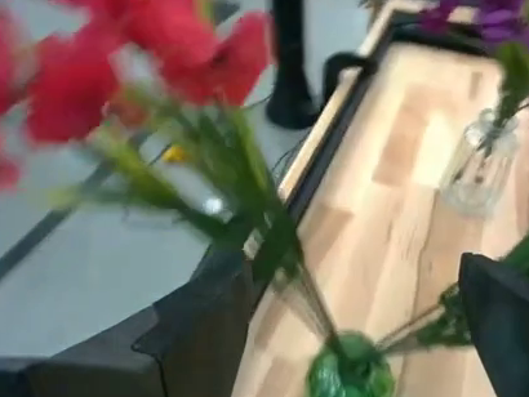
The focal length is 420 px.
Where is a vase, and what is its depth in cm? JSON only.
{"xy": [349, 380], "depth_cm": 28.0}
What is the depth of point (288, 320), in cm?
36.8
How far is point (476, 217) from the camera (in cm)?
45.1
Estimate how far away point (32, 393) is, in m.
0.036
